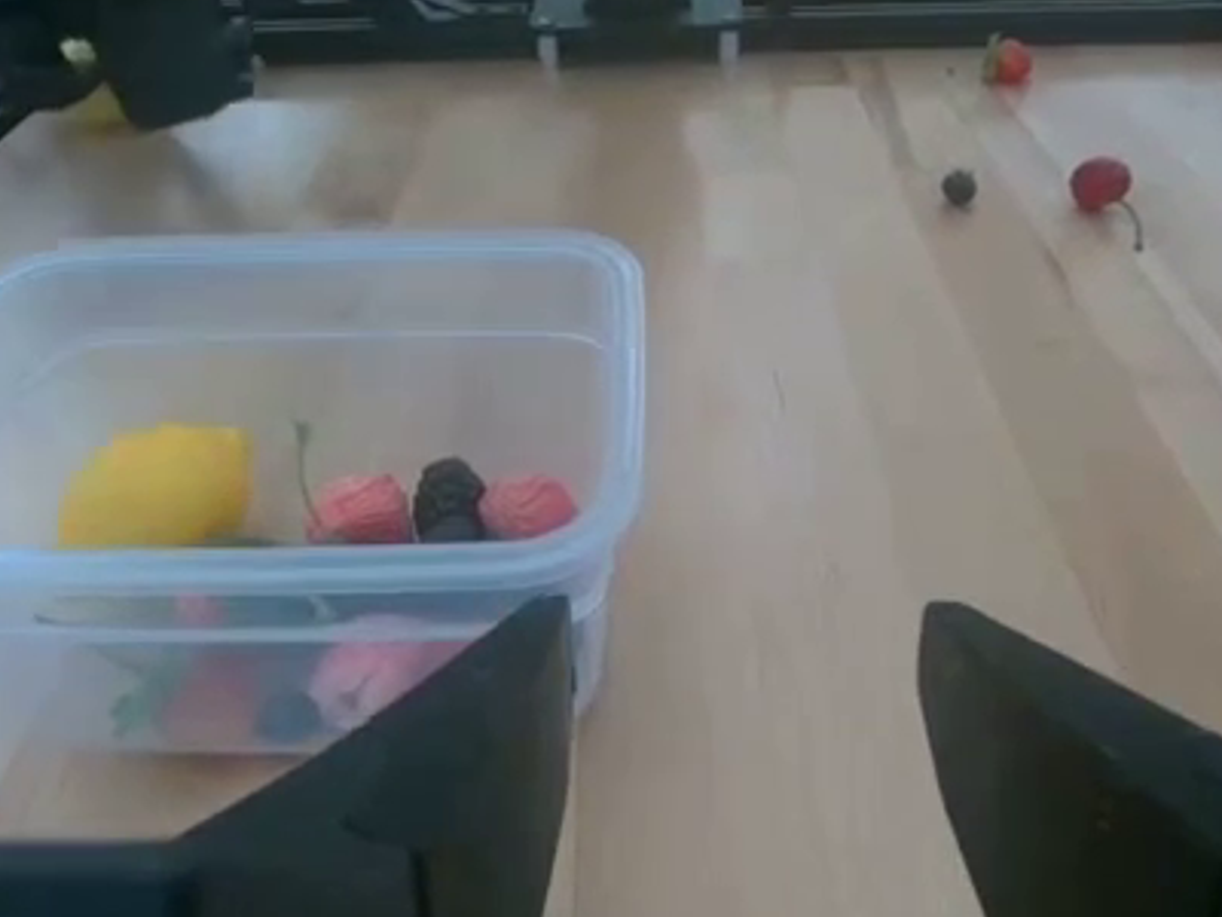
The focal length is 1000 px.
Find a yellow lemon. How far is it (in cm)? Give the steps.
Position in the image: (157, 484)
Opposite edges: (68, 486), (248, 486)
Apparent size = 248 - 68 = 180 px
Real size: about 4.7 cm
Depth = focal length * real size / apparent size = 1000 * 4.7 / 180 = 26.1 cm
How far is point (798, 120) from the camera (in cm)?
51.0
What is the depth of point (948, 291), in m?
0.386
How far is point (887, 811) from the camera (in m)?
0.224
